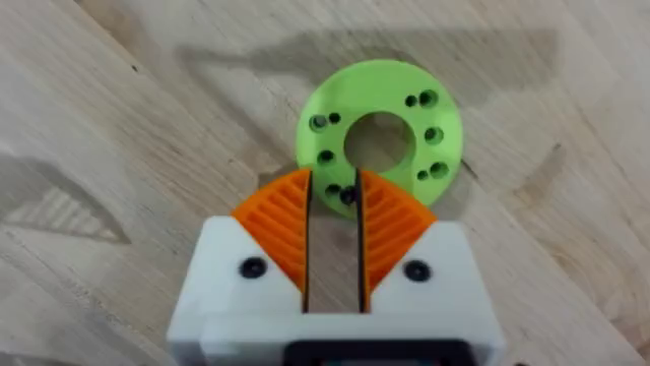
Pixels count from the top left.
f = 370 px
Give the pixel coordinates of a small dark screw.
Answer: column 347, row 193
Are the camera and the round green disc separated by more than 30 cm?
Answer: no
